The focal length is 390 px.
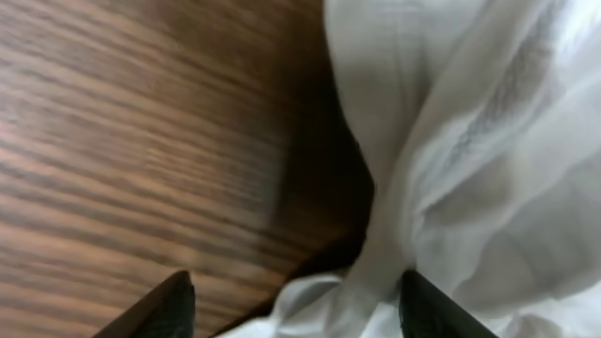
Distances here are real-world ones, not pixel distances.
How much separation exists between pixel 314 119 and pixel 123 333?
5.6cm

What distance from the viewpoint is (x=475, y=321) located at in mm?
70

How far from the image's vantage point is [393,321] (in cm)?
10.3

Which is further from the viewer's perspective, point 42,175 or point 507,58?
point 42,175

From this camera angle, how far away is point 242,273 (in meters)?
0.110

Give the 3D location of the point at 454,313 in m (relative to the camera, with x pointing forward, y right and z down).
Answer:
(0.071, 0.028, 0.026)

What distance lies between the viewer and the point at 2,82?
7.0 centimetres

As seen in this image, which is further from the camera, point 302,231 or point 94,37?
point 302,231

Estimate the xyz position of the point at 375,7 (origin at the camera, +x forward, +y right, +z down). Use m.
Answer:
(0.076, 0.015, -0.032)

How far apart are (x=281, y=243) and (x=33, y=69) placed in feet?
0.227

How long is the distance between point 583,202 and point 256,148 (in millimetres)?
72

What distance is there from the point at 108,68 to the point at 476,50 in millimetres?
66

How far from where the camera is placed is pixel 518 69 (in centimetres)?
6.1

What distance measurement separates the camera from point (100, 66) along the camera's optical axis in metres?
0.072

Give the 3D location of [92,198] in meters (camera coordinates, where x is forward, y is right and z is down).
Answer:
(0.086, -0.047, 0.006)

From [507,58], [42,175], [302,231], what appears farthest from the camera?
[302,231]

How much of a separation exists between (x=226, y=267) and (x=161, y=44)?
6.1 cm

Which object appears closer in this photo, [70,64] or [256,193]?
[70,64]

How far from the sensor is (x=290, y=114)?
87 mm

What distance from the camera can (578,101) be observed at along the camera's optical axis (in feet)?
0.235

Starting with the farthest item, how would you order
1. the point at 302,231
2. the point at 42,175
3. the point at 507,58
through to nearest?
the point at 302,231 → the point at 42,175 → the point at 507,58

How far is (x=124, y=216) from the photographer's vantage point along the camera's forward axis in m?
0.091

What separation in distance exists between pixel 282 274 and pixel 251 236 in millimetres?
18
